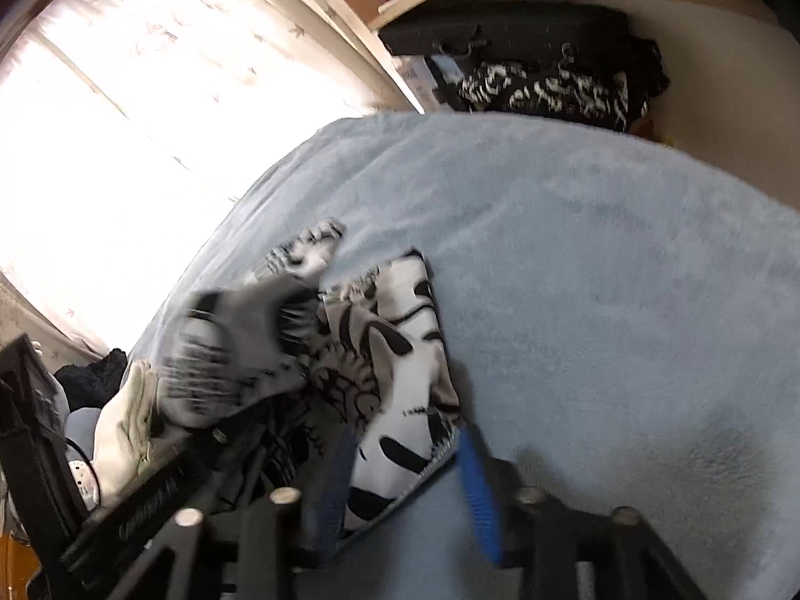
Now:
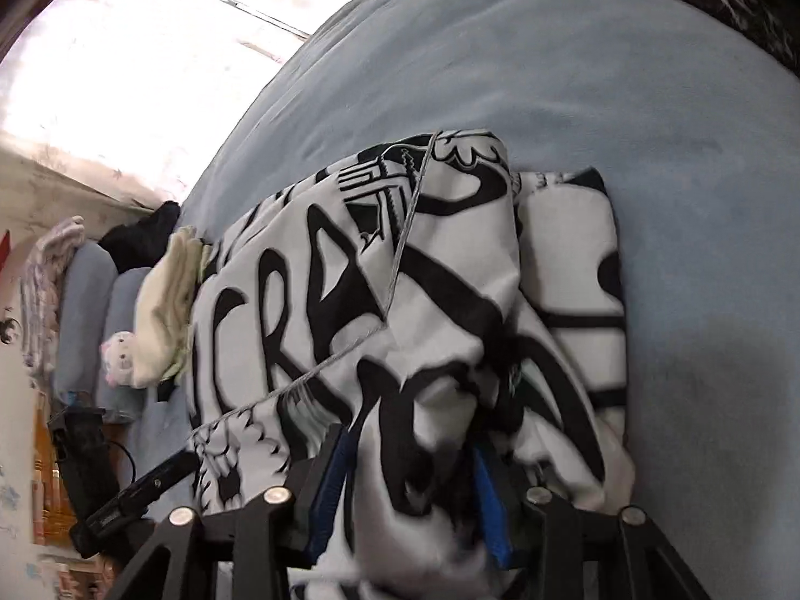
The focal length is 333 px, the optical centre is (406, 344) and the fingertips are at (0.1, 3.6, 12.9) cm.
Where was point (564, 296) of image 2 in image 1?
[398, 309]
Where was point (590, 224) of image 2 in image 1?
[410, 271]
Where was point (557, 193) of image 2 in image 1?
[394, 264]
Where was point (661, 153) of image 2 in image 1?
[455, 226]
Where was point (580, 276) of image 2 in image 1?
[405, 296]
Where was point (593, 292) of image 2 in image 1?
[415, 304]
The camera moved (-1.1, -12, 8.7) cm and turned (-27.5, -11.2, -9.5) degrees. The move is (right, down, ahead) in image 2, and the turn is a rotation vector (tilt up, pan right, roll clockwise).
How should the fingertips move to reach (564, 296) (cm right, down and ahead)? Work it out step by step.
Same point in image 1: (398, 309)
Lens distortion: small
Corrected for the turn = (398, 309) rotated by (27.5, 11.2, 9.5) degrees = (492, 126)
Parallax in y = 126 - 296 = -170 px
Pixels from centre = 126 - 344 = -218 px
Depth = (focal length * move down - pixels from centre * move ahead) / parallax = (333 * (-12) - (-218) * 8.7) / (-170) = (-3996 - (-1896.6)) / (-170) = -2099.4 / (-170) = 12.3 cm
Right of the camera: about 6.3 cm
Down from the camera: about -2.0 cm
From the fingertips = (right, down, depth) - fingertips = (6.3, -2.0, 12.3) - (0.1, 3.6, 12.9) = (6.2, -5.6, -0.6) cm
Would closing now pinch that exact spot? no
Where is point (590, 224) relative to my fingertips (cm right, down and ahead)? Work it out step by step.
Same point in image 1: (410, 271)
Lens distortion: too large to triangulate
Estimated depth: about 13.1 cm
Right of the camera: about 8.6 cm
Down from the camera: about -5.6 cm
From the fingertips = (right, down, depth) - fingertips = (8.6, -5.6, 13.1) - (0.1, 3.6, 12.9) = (8.5, -9.2, 0.2) cm
Would closing now pinch that exact spot? no
